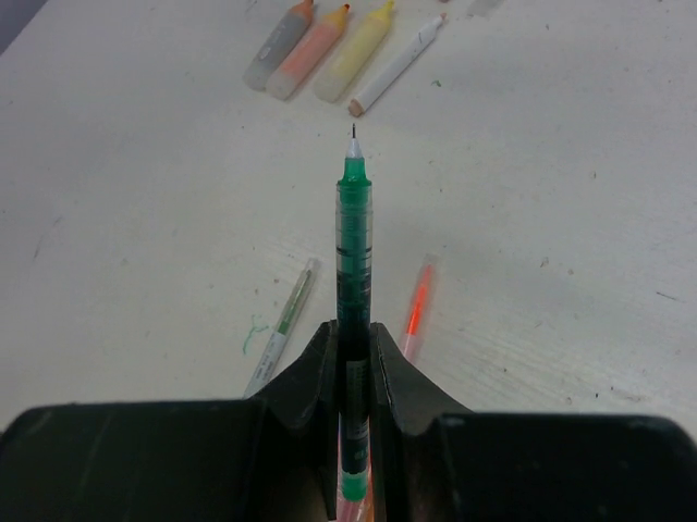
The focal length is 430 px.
Prompt: Depth estimate for point column 610, row 166, please. Give it in centimetres. Answer in JSON.
Response: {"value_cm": 26.0}

Prompt: Range to point column 423, row 116, in centimetres? Answer in JSON.
Response: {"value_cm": 31.0}

Prompt: Could you estimate how far point column 546, row 197 is from the camera, in centimetres? Answer in JSON.
Response: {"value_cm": 26.4}

Prompt: Is point column 228, row 318 more distant from the camera than 72 cm? Answer in JSON.
Response: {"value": false}

